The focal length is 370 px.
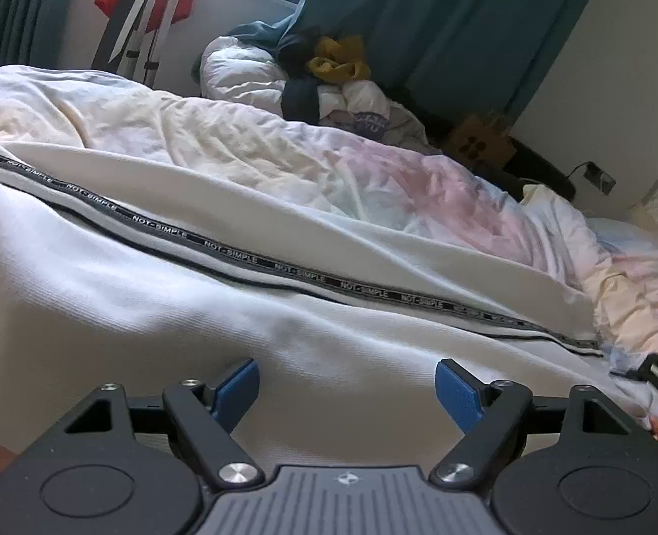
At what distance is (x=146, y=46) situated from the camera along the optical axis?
1.05 metres

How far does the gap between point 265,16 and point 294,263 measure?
1.46 meters

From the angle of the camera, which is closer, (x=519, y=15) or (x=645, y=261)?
(x=645, y=261)

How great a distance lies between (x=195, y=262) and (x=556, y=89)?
2264 mm

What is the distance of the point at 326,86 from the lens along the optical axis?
1121 mm

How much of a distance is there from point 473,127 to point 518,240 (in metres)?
1.23

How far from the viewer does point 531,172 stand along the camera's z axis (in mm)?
1651

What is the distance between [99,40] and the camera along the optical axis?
109.1 cm

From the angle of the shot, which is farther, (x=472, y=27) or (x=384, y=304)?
(x=472, y=27)

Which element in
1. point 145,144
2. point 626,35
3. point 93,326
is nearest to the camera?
point 93,326

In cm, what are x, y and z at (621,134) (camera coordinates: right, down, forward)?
(144.3, -67.7, 135.5)

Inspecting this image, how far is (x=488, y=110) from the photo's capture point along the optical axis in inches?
73.17

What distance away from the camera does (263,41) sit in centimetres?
116.0

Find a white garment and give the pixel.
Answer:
(196, 308)

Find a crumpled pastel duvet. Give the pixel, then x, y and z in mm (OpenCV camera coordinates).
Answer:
(395, 178), at (103, -139, 573)

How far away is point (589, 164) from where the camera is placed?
149.7 centimetres

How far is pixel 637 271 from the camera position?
753 millimetres

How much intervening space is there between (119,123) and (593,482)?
1.545ft

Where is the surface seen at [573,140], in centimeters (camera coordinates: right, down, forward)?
(129.6, -69.1, 161.3)
